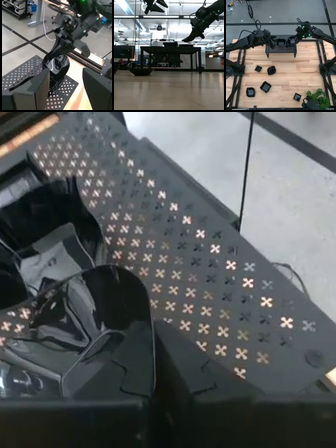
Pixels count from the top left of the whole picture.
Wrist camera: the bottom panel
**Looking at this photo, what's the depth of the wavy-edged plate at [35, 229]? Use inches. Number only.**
8.8

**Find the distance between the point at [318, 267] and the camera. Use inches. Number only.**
48.7

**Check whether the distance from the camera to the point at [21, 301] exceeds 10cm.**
yes

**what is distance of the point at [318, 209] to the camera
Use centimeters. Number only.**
135.8

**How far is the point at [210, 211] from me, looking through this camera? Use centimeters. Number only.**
22.6

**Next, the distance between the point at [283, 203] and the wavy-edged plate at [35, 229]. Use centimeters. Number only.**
134.0

